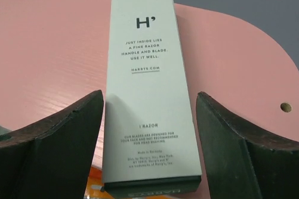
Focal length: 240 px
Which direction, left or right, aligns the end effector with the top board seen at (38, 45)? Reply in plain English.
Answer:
Relative to the gripper, the top board seen at (38, 45) is on the left.
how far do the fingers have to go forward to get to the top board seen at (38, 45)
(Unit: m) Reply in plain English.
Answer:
Measured along the approach axis, the fingertips are short of the top board seen at (38, 45) by 0.083 m.
